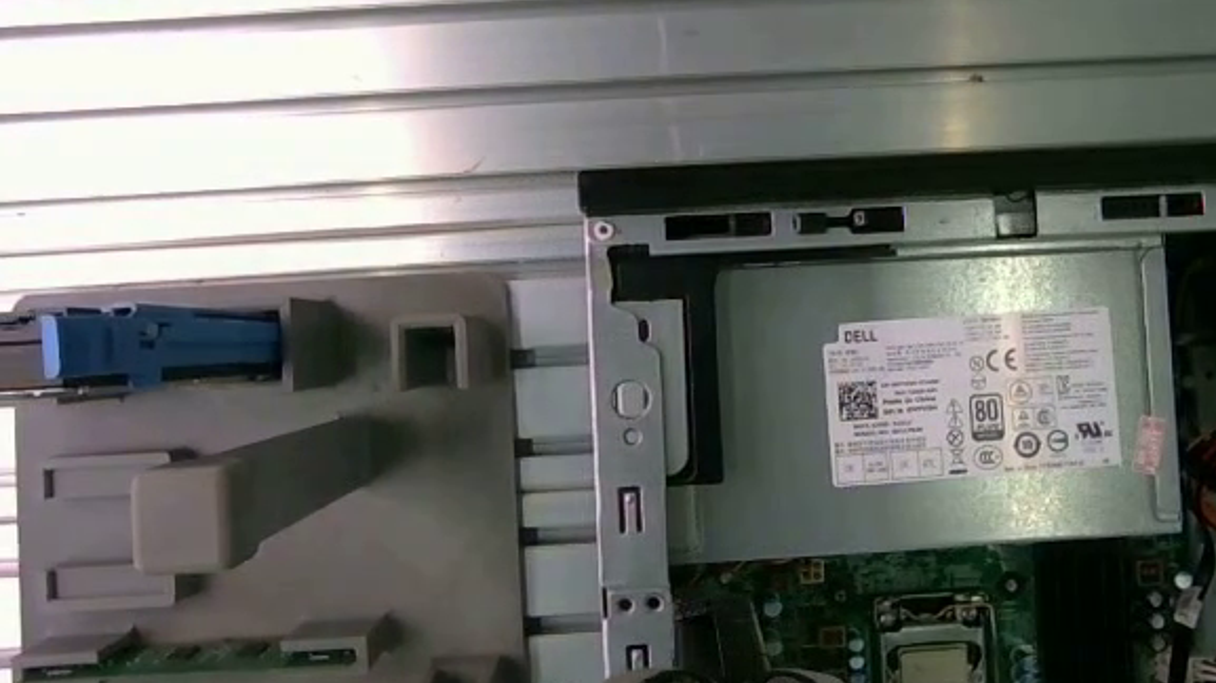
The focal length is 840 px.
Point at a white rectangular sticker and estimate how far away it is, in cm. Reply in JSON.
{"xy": [972, 395], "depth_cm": 21.8}
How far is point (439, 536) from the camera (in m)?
0.365
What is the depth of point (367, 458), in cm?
36.0
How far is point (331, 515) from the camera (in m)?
0.363
